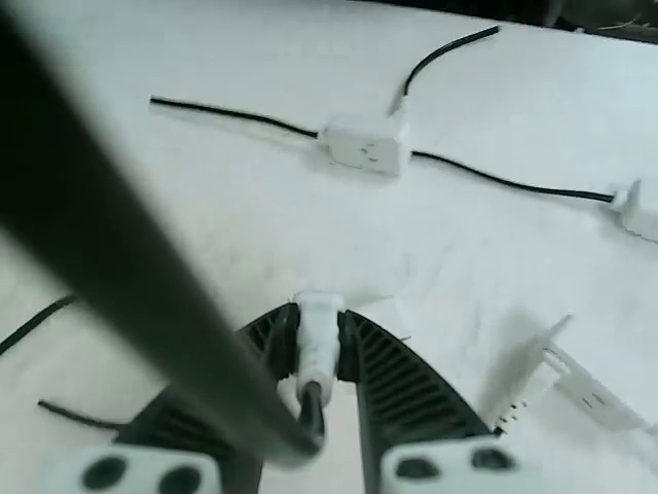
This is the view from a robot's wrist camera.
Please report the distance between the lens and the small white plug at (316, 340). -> The depth is 11.5 cm.
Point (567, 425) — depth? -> Estimated at 20.8 cm.
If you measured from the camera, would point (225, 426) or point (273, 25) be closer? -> Point (225, 426), it seems.
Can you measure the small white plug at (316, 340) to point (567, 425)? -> Around 15.5 cm.
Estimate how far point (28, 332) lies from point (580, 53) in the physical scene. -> My estimate is 39.0 cm.
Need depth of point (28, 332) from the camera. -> 25.2 cm, roughly.
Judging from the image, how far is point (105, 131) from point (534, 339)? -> 29.9 cm or so.
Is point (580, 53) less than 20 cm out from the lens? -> no
